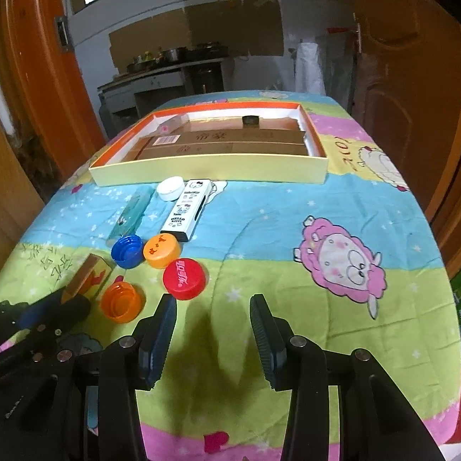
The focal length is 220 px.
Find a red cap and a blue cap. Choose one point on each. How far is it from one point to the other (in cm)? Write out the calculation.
Red cap: pixel (184, 276), depth ~ 15.0 cm
Blue cap: pixel (127, 253), depth ~ 18.2 cm
Gap across the image ~ 5.7 cm
Depth gap = 18.2 - 15.0 = 3.2 cm
Total distance = sqrt(gap across the image**2 + depth gap**2) = sqrt(5.7**2 + 3.2**2) = 6.5 cm
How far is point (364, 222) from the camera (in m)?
0.172
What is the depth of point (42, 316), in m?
0.111
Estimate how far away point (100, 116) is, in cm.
198.0
